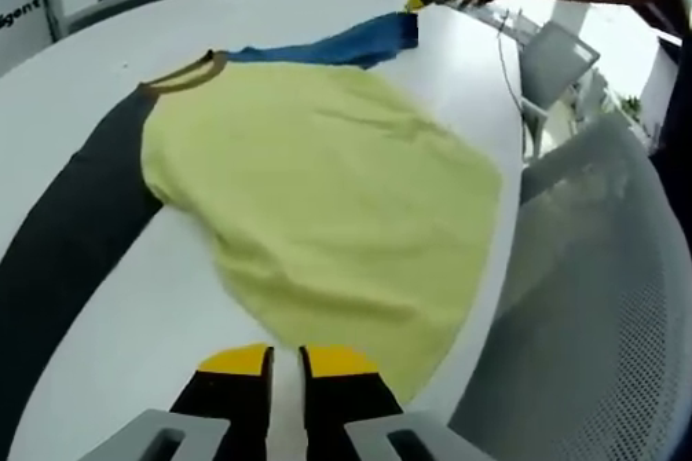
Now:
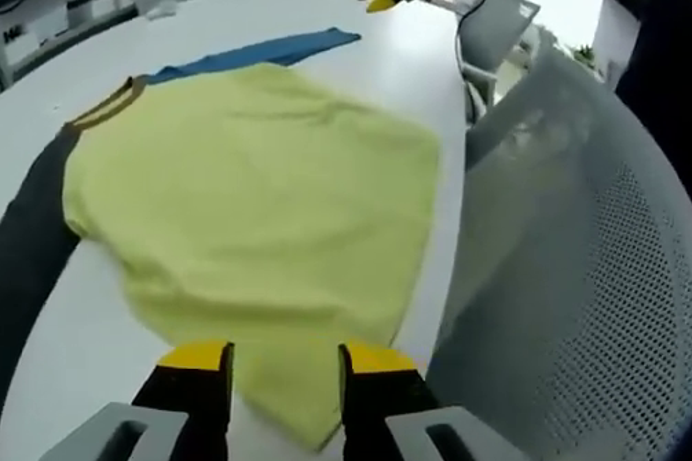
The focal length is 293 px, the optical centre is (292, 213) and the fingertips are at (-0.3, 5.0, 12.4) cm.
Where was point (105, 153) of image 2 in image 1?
[188, 122]
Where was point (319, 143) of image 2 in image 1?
[398, 155]
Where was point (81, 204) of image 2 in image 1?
[165, 170]
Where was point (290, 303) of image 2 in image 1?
[375, 301]
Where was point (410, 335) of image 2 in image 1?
[463, 344]
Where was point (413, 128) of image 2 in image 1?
[480, 157]
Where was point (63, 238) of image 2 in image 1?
[142, 200]
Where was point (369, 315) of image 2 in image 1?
[437, 322]
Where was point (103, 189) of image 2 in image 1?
[189, 158]
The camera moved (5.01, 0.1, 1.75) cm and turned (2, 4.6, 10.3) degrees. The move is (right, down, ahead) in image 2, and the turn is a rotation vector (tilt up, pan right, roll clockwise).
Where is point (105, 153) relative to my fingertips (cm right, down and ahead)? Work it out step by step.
In image 1: (188, 122)
Lens distortion: too large to triangulate
Depth by eye: about 25.4 cm
Right of the camera: about -19.4 cm
Down from the camera: about -6.3 cm
From the fingertips = (right, down, depth) - fingertips = (-19.4, -6.3, 25.4) - (-0.3, 5.0, 12.4) = (-19.1, -11.3, 13.0) cm
Between the fingers? no
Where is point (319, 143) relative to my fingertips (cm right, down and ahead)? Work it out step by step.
In image 1: (398, 155)
Lens distortion: too large to triangulate
Depth by eye: about 26.6 cm
Right of the camera: about 2.6 cm
Down from the camera: about -6.5 cm
From the fingertips = (right, down, depth) - fingertips = (2.6, -6.5, 26.6) - (-0.3, 5.0, 12.4) = (2.9, -11.5, 14.2) cm
Between the fingers? no
